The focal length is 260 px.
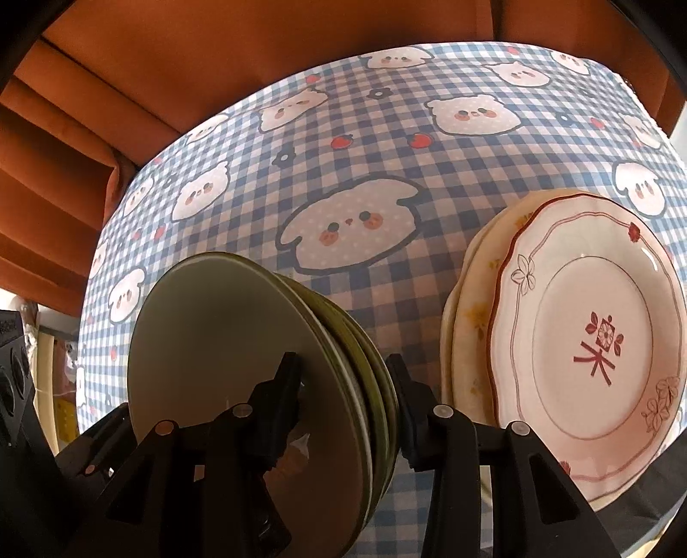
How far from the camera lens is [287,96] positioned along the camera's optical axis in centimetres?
30.9

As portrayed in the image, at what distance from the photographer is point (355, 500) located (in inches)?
2.65

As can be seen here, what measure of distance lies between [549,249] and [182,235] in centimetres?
35.0

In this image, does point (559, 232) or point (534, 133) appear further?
point (534, 133)

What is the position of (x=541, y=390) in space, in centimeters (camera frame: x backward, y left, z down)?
(-10.7, -11.0, 5.3)

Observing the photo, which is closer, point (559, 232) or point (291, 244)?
point (559, 232)

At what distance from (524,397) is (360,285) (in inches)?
5.10

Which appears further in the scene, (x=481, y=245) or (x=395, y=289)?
(x=395, y=289)

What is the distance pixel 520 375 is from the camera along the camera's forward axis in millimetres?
101

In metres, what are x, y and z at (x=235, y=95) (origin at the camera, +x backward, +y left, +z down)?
(-0.344, 0.187, -0.354)

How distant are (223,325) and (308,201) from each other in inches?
5.84

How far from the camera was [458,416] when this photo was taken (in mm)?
73

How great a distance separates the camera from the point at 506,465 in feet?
0.183

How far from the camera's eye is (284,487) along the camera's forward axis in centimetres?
10.6

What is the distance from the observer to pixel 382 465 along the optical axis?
0.261 ft

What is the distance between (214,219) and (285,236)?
0.106 metres

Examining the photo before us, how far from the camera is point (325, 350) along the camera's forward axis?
0.086 m

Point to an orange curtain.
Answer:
(171, 64)
